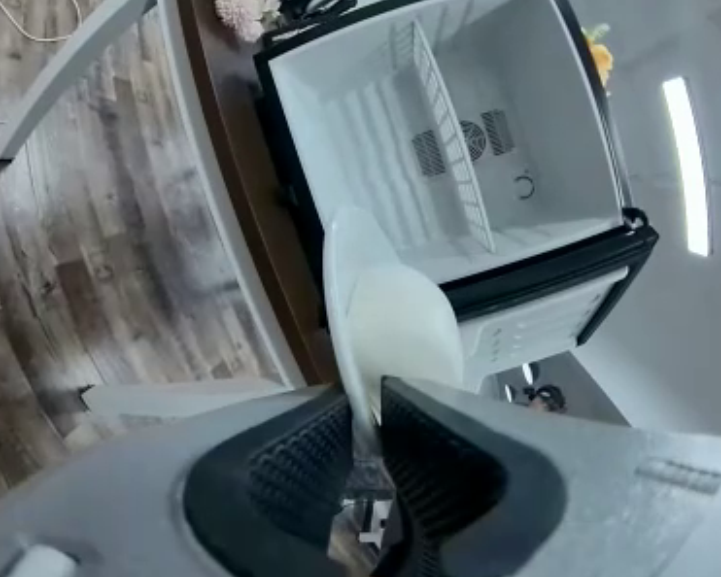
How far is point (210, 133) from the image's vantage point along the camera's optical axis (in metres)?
0.295

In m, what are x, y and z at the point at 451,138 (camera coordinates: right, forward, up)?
(0.138, 0.392, 0.224)

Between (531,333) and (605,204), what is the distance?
263 mm

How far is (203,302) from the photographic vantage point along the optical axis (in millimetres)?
1183

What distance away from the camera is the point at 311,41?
311mm

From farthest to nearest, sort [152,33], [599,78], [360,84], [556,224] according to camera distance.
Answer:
[152,33] → [360,84] → [556,224] → [599,78]

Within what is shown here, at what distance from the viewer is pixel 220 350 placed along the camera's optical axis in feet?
4.002

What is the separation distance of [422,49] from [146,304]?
43.09 inches

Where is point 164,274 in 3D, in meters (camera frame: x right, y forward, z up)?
(-0.740, 1.004, 0.031)

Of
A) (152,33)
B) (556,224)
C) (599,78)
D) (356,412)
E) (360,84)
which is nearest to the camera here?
(356,412)

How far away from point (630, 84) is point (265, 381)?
12.584ft

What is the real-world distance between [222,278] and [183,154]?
2.045ft

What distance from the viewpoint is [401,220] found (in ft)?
1.904

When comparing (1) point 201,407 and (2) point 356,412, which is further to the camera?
(1) point 201,407

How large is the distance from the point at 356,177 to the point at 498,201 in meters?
0.294

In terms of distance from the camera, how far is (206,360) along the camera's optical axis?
1.133m

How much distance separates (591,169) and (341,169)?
1.477 ft

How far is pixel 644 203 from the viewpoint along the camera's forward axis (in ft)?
7.222

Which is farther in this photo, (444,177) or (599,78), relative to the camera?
(444,177)

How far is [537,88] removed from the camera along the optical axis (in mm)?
370

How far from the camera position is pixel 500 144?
49.6 centimetres

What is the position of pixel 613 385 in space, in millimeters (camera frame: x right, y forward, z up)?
(2314, 2208, -998)

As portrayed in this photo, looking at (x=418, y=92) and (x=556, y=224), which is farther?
(x=418, y=92)
